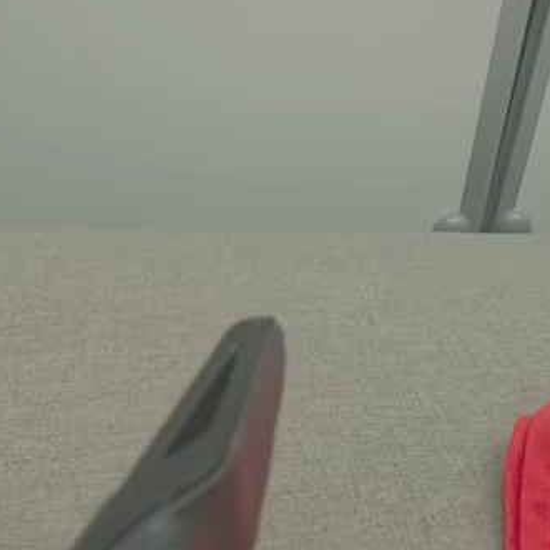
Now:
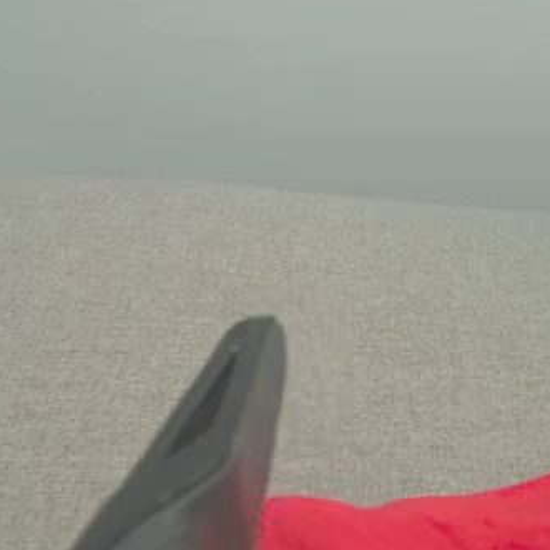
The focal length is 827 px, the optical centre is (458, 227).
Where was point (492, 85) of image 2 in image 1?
[204, 136]
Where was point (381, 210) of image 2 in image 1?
[32, 241]
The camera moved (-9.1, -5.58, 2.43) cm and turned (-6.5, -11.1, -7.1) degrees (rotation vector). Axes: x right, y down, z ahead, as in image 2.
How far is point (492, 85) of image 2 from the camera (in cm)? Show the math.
In image 1: (204, 136)
Lens distortion: small
With the camera's turn undone = (204, 136) rotated by (6.5, 11.1, 7.1) degrees = (386, 24)
Parallax in x = 386 - 492 = -106 px
Pixels from centre = 386 - 458 = -72 px
Depth = (focal length × move right - pixels from centre × move ahead) / parallax = (827 × (-9.1) - (-72) × 2.43) / (-106) = (-7525.7 - (-174.96)) / (-106) = -7350.74 / (-106) = 69.3 cm
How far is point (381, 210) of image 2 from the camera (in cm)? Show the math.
In image 1: (32, 241)
Lens distortion: small
With the camera's turn undone = (32, 241) rotated by (6.5, 11.1, 7.1) degrees = (223, 109)
Parallax in x = 223 - 381 = -158 px
Pixels from centre = 223 - 458 = -235 px
Depth = (focal length × move right - pixels from centre × move ahead) / parallax = (827 × (-9.1) - (-235) × 2.43) / (-158) = (-7525.7 - (-571.05)) / (-158) = -6954.65 / (-158) = 44.0 cm
